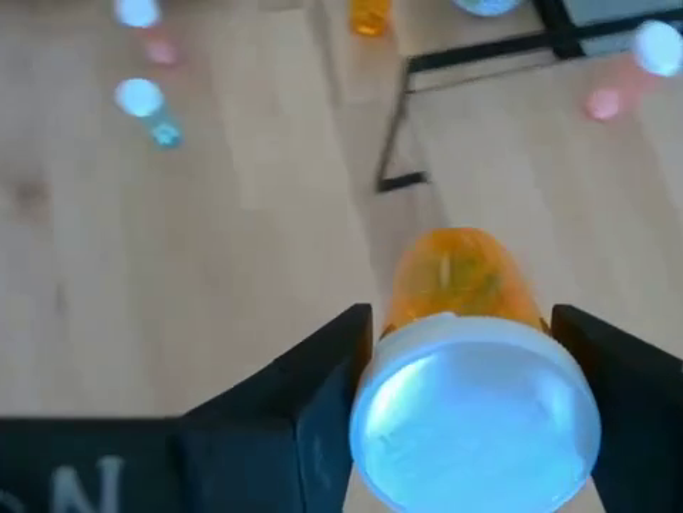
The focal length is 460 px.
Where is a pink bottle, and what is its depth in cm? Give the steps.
Location: (653, 61)
Endpoints: (609, 118), (674, 28)
Size in the image = √((674 - 609)² + (118 - 28)²) = 111 px
Real size ≈ 5.9 cm
Depth = focal length × real size / size in the image = 460 × 5.9 / 111 = 24.5 cm
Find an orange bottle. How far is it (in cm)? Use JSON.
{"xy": [458, 277], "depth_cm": 10.9}
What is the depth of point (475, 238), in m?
0.13
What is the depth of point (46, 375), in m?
0.34
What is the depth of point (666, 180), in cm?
28.7
